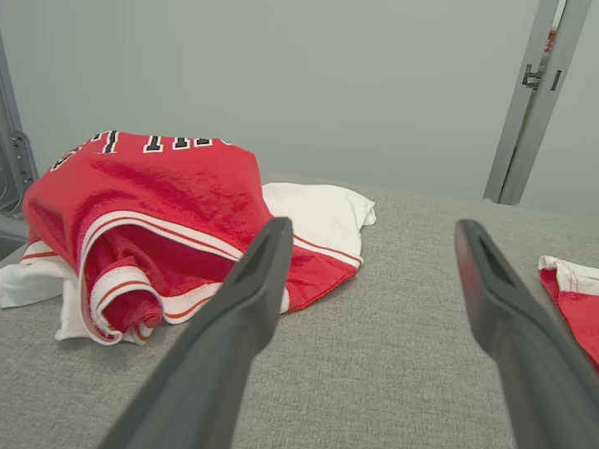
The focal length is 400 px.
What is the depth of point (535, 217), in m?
0.472
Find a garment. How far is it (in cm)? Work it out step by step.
Location: (149, 209)
Edge pixels: (178, 322), (193, 138)
Size in pixels = √((193 − 178)² + (322 − 138)²) = 185 px
True size ≈ 13.4 cm
Distance = focal length × true size / size in pixels = 400 × 13.4 / 185 = 29.0 cm
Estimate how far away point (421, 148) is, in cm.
77.4
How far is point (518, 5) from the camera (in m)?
0.648
